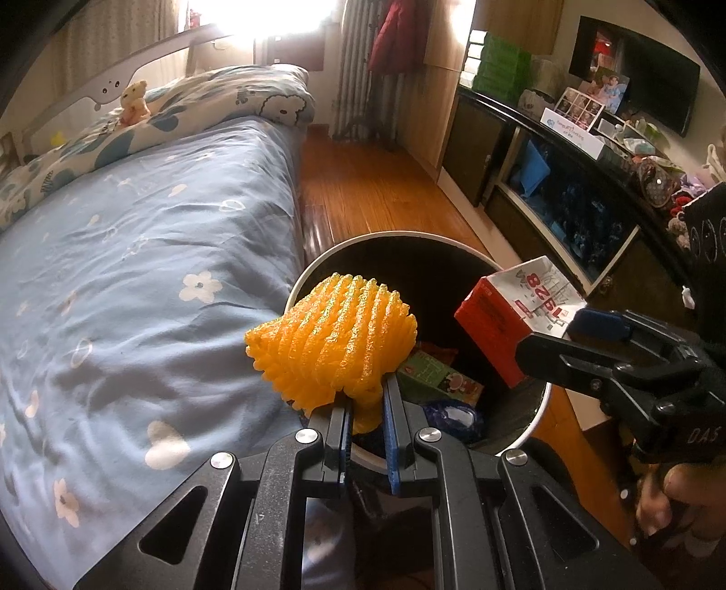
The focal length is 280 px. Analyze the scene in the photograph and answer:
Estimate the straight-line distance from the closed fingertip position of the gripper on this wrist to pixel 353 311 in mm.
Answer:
35

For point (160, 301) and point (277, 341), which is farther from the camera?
point (160, 301)

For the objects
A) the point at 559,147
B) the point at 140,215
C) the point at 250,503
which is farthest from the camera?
the point at 559,147

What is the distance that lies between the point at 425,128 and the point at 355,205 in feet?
2.863

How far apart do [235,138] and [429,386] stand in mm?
585

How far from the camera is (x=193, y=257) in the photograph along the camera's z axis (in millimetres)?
239

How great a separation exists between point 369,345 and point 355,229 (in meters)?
1.071

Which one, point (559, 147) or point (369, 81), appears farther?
point (369, 81)

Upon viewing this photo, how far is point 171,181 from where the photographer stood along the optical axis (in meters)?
0.364

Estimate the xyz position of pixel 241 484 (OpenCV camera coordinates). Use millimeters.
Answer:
(-33, 47, 60)

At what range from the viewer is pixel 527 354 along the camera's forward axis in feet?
0.349

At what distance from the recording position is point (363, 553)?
0.184 meters

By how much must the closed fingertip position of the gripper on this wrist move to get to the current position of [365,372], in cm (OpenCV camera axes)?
(0.0, -1.1, -2.4)

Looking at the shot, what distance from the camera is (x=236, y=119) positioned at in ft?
1.825

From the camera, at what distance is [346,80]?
4.836 feet

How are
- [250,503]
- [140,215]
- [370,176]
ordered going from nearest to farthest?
1. [250,503]
2. [140,215]
3. [370,176]

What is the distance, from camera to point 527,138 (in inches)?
33.89

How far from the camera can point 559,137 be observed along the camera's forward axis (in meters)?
0.708

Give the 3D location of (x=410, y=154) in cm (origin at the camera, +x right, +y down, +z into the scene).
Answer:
(31.5, -109.6, 175.6)

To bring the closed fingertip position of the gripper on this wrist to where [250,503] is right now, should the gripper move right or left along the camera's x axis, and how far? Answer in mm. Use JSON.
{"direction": "left", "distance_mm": 32}

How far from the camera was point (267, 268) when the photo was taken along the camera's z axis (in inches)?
11.12

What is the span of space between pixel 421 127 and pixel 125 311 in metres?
1.954

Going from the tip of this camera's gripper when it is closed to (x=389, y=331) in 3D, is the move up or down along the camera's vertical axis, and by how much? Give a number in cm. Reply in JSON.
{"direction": "up", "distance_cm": 2.6}

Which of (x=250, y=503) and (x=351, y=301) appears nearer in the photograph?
(x=250, y=503)

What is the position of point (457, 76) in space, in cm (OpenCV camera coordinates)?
(48.1, -122.6, 104.5)

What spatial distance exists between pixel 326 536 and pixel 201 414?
126mm

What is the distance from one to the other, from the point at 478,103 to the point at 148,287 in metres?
1.470
